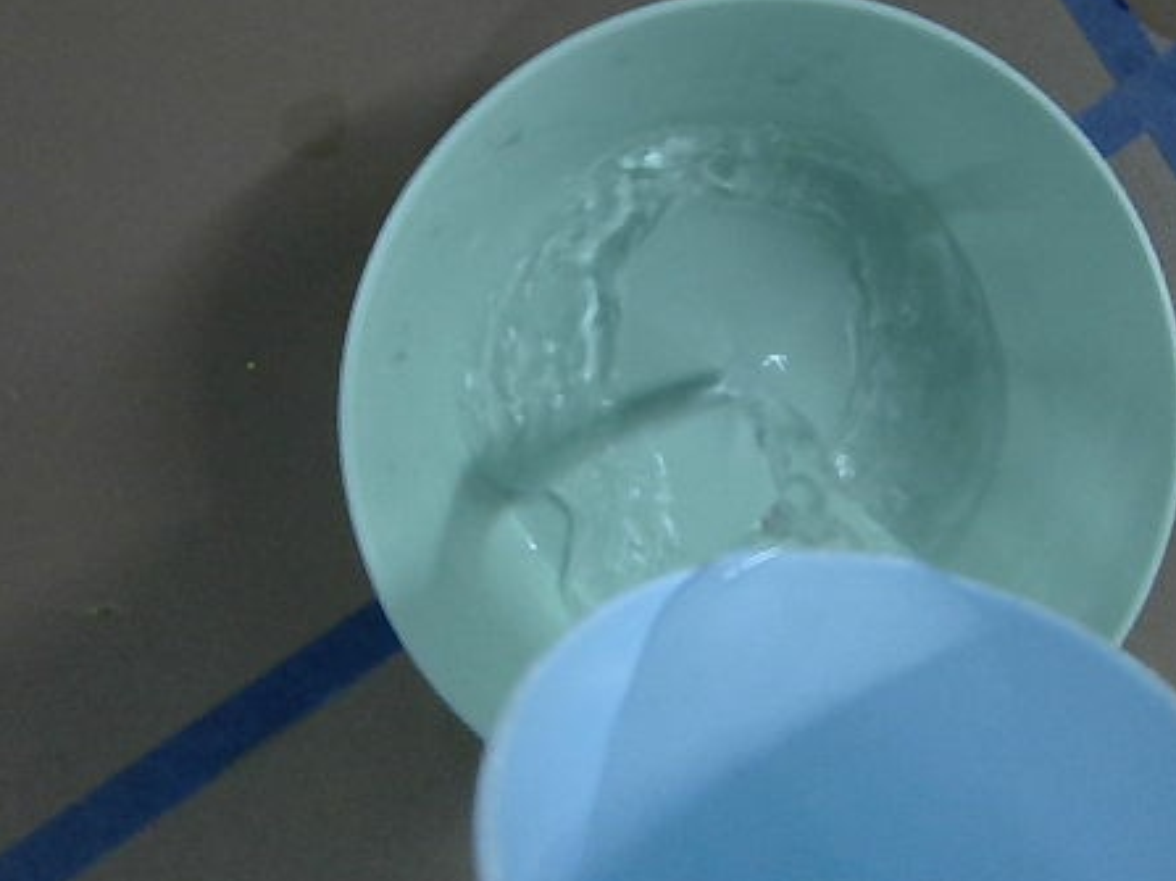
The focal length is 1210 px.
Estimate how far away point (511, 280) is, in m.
0.200
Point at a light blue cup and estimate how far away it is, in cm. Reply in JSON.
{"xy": [793, 766], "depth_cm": 15.4}
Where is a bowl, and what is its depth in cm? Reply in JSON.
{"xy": [764, 266], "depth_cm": 21.2}
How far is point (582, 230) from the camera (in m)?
0.204
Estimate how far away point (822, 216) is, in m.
0.210
